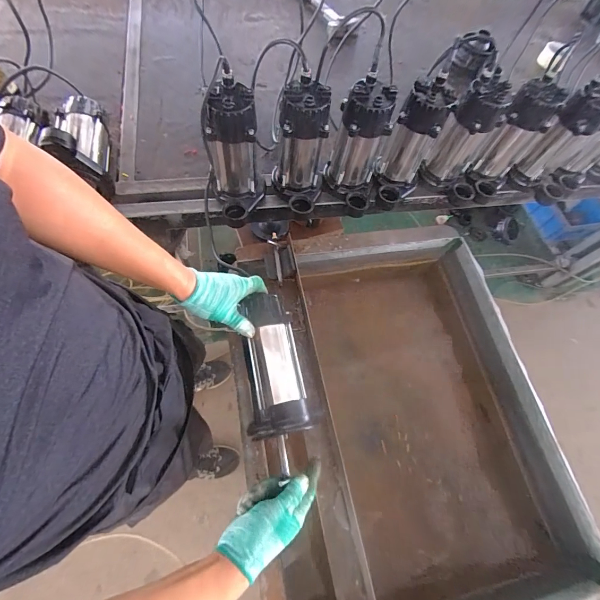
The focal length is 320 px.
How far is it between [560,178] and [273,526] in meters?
1.004

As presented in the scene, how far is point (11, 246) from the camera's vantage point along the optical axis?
0.214 metres

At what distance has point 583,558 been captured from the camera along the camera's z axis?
0.600m

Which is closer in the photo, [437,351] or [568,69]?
[437,351]

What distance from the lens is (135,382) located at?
353 mm

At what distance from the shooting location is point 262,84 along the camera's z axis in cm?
89.1

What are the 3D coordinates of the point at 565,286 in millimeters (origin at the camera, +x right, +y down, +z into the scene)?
(1314, -67, 1578)

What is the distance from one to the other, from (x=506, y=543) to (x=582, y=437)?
1.078 meters

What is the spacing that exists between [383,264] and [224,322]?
49.1 cm

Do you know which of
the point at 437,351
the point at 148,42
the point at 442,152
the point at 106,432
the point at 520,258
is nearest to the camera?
the point at 106,432

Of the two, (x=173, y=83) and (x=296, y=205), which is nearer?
(x=296, y=205)

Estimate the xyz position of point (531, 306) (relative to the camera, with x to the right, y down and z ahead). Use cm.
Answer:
(112.6, 3.2, 155.1)

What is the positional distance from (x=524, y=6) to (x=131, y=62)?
1338 mm

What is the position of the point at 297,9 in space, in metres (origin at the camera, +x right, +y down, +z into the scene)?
(-0.009, -0.908, 0.997)

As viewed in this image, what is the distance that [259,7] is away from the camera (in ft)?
3.377

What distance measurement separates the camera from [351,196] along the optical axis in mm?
731

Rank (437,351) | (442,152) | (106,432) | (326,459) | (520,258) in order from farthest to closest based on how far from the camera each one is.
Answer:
(520,258), (437,351), (442,152), (326,459), (106,432)

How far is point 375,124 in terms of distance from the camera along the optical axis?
59.9 centimetres

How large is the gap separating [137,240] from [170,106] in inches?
24.56

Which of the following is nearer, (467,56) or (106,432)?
(106,432)

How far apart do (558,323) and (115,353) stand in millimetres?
1814

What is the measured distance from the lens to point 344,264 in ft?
2.606

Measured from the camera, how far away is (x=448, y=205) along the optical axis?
81.2 cm
